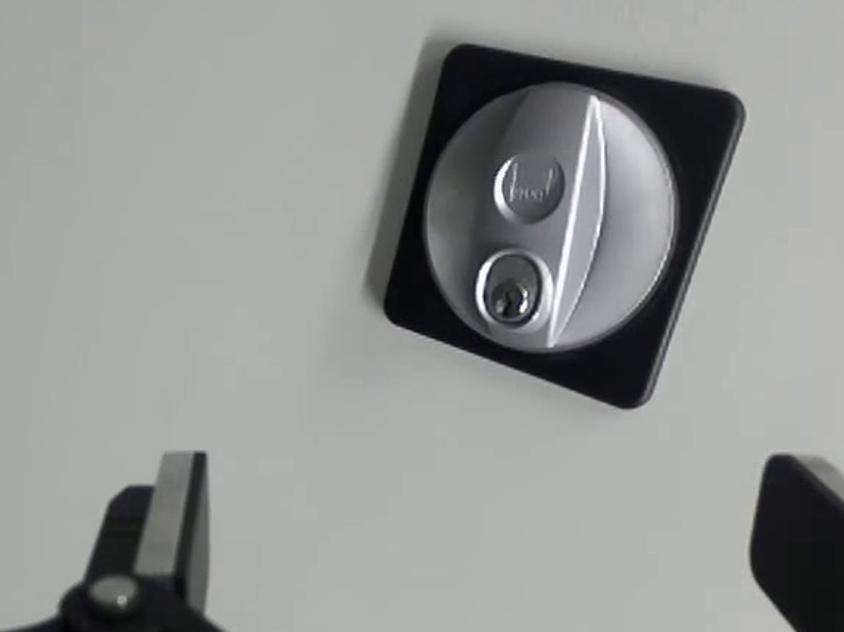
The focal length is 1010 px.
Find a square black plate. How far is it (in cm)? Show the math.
Pixel: (696, 113)
Edge pixels: (502, 363), (600, 69)
Size in the image = sqrt((600 - 502)**2 + (363 - 69)**2) = 310 px
True size ~ 9.0 cm
Distance = focal length * true size / size in the image = 1010 * 9.0 / 310 = 29.3 cm
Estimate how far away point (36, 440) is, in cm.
43.5
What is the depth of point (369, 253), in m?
0.338
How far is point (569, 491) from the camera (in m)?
0.303
